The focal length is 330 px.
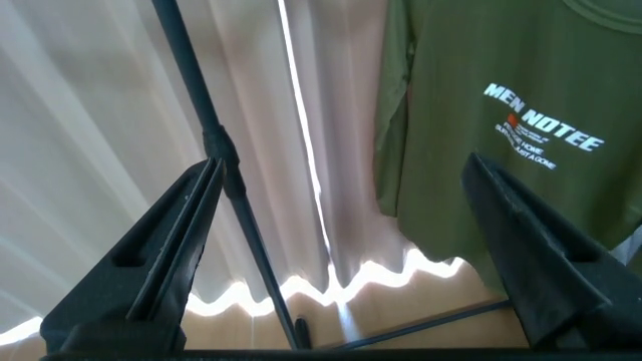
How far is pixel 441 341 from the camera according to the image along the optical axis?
3.037 feet
